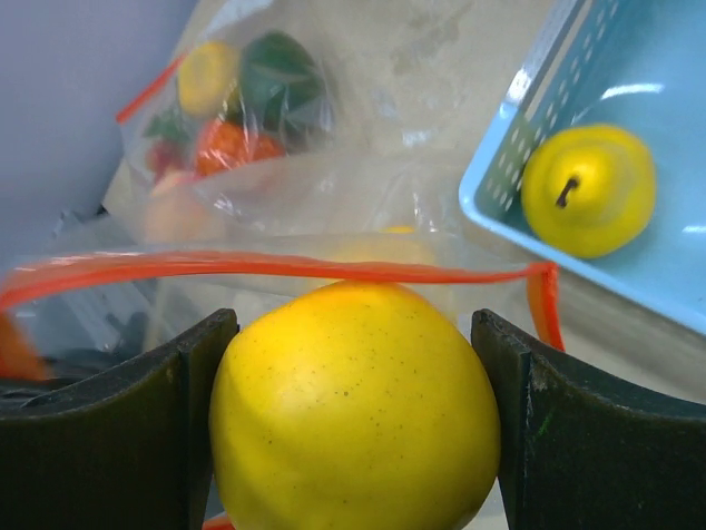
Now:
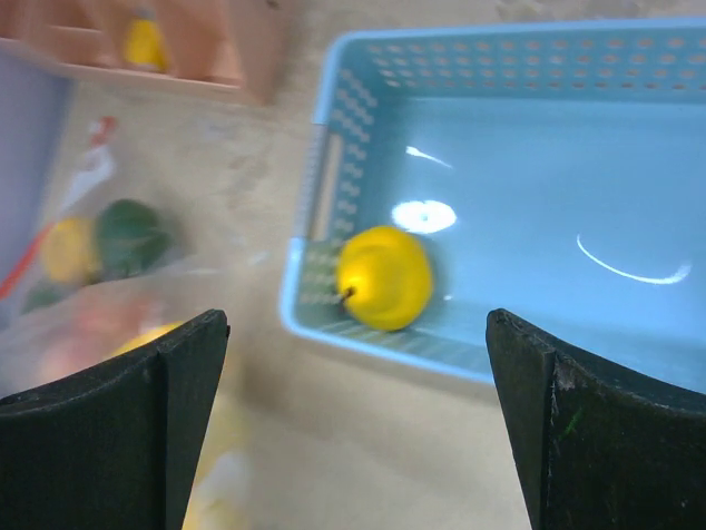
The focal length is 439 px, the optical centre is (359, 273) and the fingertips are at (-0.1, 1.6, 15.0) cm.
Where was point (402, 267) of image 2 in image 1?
[631, 175]
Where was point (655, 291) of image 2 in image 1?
out of view
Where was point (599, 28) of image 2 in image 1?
out of view
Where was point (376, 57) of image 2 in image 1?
out of view
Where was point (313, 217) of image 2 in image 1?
[533, 90]
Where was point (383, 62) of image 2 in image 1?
out of view
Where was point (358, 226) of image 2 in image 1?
[562, 120]
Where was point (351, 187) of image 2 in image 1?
[576, 68]
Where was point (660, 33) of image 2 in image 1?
out of view
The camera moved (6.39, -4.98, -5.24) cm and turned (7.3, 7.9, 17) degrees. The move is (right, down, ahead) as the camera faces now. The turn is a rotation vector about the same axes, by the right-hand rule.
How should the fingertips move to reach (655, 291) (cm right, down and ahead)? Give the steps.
In image 1: out of view, so can't triangulate
Estimated depth: about 29.0 cm
Right of the camera: about 19.9 cm
Down from the camera: about 1.2 cm
From the fingertips = (right, down, depth) - fingertips = (19.9, 1.2, 29.0) - (-0.1, 1.6, 15.0) = (20.0, -0.4, 14.0) cm
Between the fingers? no
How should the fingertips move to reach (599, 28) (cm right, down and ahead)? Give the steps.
In image 1: out of view, so can't triangulate
Estimated depth: about 23.9 cm
Right of the camera: about 13.3 cm
Down from the camera: about -13.6 cm
From the fingertips = (right, down, depth) - fingertips = (13.3, -13.6, 23.9) - (-0.1, 1.6, 15.0) = (13.4, -15.2, 8.9) cm
Between the fingers? no
